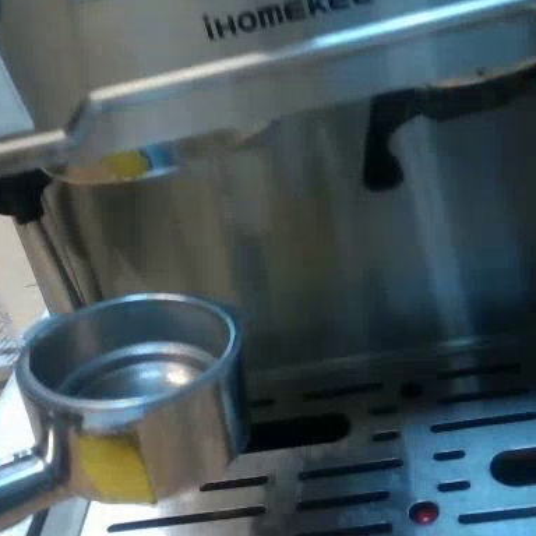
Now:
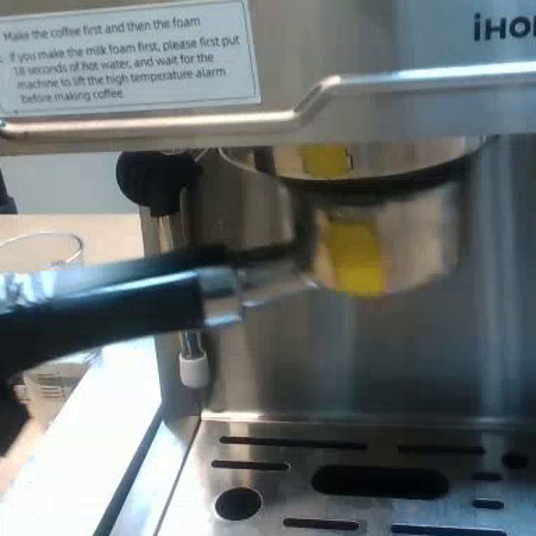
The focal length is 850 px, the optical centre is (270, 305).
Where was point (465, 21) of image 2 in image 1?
[196, 24]
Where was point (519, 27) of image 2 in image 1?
[247, 21]
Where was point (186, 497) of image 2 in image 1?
hidden
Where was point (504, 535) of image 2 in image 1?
[400, 462]
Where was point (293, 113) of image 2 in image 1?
[64, 132]
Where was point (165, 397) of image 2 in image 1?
hidden
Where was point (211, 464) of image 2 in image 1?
hidden
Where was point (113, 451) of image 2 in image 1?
hidden
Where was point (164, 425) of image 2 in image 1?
hidden
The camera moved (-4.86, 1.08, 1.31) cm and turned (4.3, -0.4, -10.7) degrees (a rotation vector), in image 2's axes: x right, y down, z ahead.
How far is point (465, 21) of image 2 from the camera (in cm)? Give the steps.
Match in image 1: (196, 24)
Lens distortion: small
Corrected for the turn = (196, 24) rotated by (-4.3, 0.4, 10.7) degrees = (250, 85)
Disparity in x = 250 - 465 = -215 px
Pixels from centre = 250 - 270 = -20 px
Depth = (focal length * move right - pixels from centre * move ahead) / disparity = (850 * (-4.86) - (-20) * 1.31) / (-215) = (-4131 - (-26.2)) / (-215) = -4104.8 / (-215) = 19.1 cm
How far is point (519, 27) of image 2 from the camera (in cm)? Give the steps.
Match in image 1: (247, 21)
Lens distortion: small
Corrected for the turn = (247, 21) rotated by (-4.3, 0.4, 10.7) degrees = (299, 91)
Disparity in x = 299 - 519 = -220 px
Pixels from centre = 299 - 270 = 29 px
Depth = (focal length * move right - pixels from centre * move ahead) / disparity = (850 * (-4.86) - 29 * 1.31) / (-220) = (-4131 - 37.99) / (-220) = -4168.99 / (-220) = 18.9 cm
